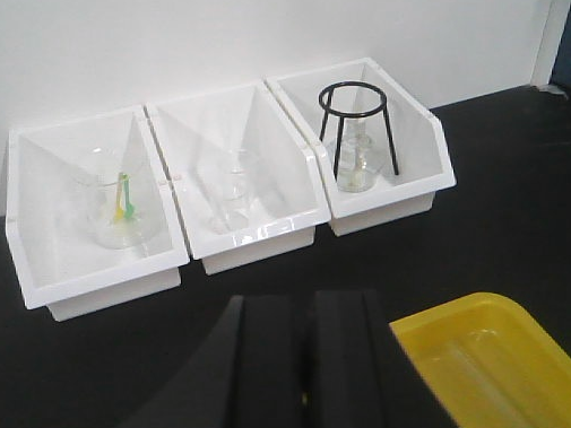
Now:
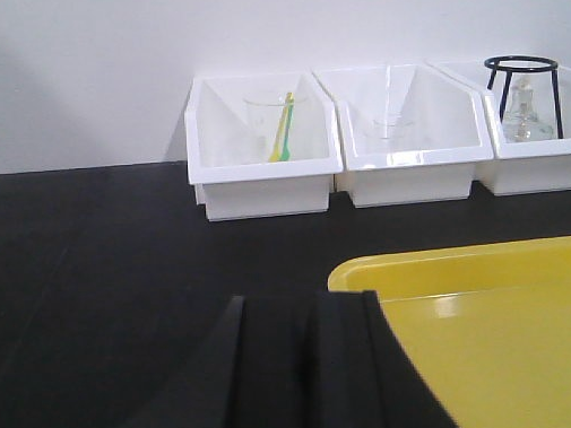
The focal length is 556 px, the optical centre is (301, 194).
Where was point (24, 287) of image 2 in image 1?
out of view
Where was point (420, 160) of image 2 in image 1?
[264, 234]
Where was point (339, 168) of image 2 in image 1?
[186, 260]
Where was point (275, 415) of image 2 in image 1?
on the gripper
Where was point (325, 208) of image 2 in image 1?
[177, 283]
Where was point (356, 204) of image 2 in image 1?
[209, 273]
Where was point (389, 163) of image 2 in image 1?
[235, 243]
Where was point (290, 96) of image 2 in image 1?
[122, 173]
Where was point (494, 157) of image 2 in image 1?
[332, 218]
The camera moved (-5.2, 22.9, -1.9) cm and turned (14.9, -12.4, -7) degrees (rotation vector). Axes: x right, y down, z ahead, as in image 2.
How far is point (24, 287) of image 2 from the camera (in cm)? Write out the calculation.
Same point in image 1: out of view, so can't triangulate
Depth ~ 48.6 cm
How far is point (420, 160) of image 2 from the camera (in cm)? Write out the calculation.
Same point in image 1: (264, 234)
Lens distortion: small
With the camera's turn undone = (264, 234) rotated by (-14.9, 12.4, 7) degrees = (372, 389)
Shift in y = 389 - 160 = 229 px
Pixels from centre = 389 - 194 = 195 px
Depth = (focal length * move down - pixels from centre * move ahead) / shift = (556 * 22.9 - 195 * (-1.9)) / 229 = (12732.4 - (-370.5)) / 229 = 13102.9 / 229 = 57.2 cm
